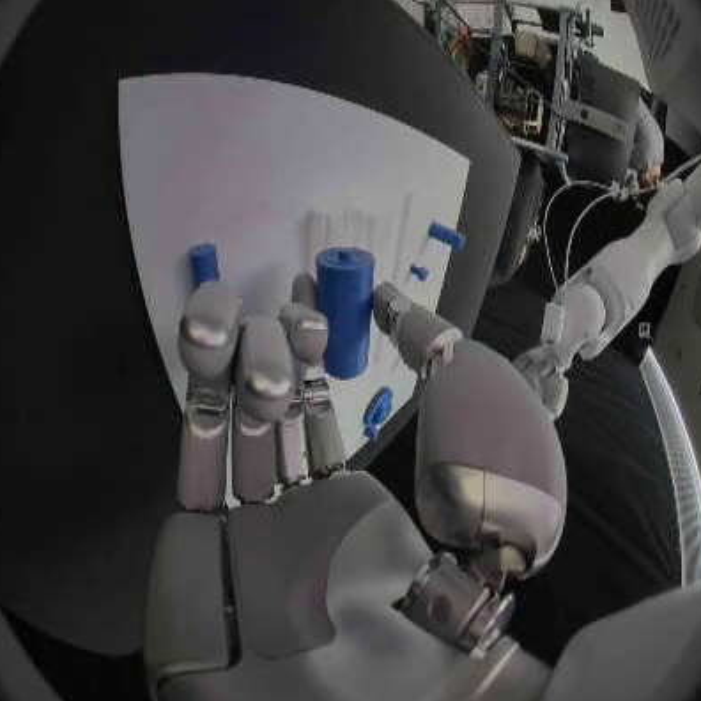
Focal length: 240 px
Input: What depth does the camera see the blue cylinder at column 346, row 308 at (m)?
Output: 0.130
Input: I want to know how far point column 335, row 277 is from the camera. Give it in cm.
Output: 12.2
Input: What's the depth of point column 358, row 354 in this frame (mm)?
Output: 145
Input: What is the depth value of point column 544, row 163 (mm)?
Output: 989
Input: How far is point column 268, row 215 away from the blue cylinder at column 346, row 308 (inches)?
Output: 2.7
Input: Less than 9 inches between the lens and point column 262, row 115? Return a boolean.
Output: True
